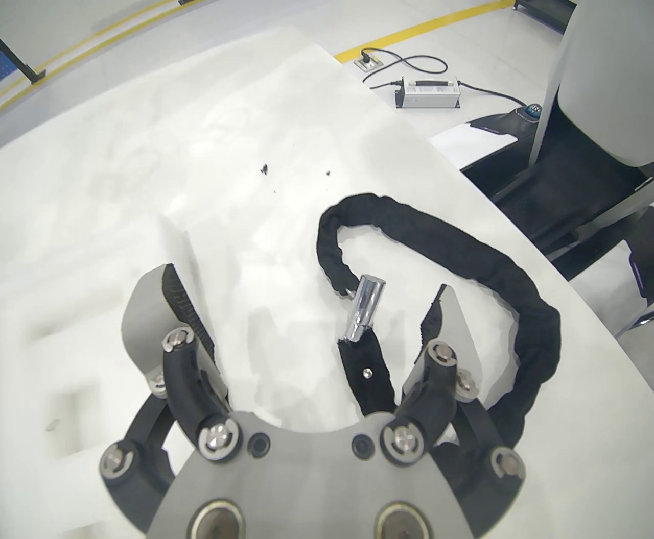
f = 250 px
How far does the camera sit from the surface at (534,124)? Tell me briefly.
553 millimetres or so.
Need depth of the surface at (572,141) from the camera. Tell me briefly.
Its depth is about 418 millimetres.
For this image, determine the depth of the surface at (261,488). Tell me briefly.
52 millimetres.
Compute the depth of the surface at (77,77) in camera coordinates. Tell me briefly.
Somewhere near 1627 millimetres.
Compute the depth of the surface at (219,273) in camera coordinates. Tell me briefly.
Close to 238 millimetres.
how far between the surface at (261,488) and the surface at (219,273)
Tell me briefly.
207 millimetres
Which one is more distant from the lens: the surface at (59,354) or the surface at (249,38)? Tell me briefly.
I'd go with the surface at (249,38).
